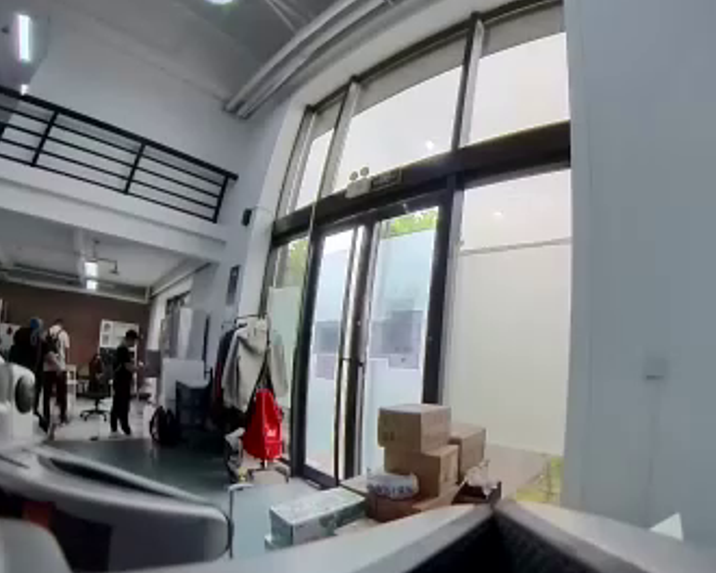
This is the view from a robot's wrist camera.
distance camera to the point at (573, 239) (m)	1.3
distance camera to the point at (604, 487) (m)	0.9
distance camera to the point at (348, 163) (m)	3.6
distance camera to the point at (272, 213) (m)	4.4
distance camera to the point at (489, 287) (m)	1.9
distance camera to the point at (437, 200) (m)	2.4
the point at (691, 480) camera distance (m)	0.6
